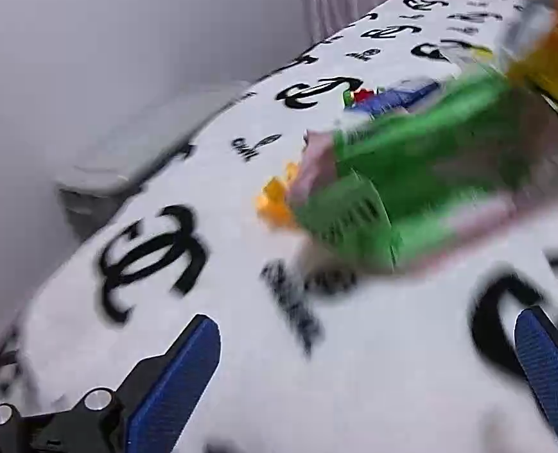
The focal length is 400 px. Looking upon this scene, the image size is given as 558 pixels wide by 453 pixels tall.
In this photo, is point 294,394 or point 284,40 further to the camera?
point 284,40

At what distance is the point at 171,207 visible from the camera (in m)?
0.320

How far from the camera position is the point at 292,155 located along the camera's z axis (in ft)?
1.066

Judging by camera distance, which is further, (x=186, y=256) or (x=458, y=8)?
(x=458, y=8)

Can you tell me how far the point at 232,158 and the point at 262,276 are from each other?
0.165 metres

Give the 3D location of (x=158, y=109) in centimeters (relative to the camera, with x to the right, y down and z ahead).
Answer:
(-47.3, -42.9, 140.8)

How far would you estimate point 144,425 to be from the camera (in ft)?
0.246

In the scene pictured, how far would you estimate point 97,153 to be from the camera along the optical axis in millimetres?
1230

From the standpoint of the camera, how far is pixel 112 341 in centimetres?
23.7

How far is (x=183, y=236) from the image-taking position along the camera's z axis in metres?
0.283

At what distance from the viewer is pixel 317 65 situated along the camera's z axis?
0.558 meters

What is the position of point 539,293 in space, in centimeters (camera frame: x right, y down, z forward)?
(12.0, 3.3, 15.4)

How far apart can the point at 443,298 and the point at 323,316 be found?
0.059m

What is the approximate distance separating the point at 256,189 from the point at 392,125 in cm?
13.5

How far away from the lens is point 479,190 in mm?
206

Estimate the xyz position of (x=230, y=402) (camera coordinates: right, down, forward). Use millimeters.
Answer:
(-27, 85, 179)

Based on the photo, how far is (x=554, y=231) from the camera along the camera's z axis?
0.582 feet

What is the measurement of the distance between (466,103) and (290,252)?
0.130 metres

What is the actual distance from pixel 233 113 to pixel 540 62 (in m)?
0.379

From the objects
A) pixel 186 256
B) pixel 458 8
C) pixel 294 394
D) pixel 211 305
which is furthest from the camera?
pixel 458 8

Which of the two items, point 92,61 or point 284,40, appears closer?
point 92,61

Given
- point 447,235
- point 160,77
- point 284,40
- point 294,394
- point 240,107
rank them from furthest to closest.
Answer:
1. point 284,40
2. point 160,77
3. point 240,107
4. point 447,235
5. point 294,394

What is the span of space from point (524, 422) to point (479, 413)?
1.9cm
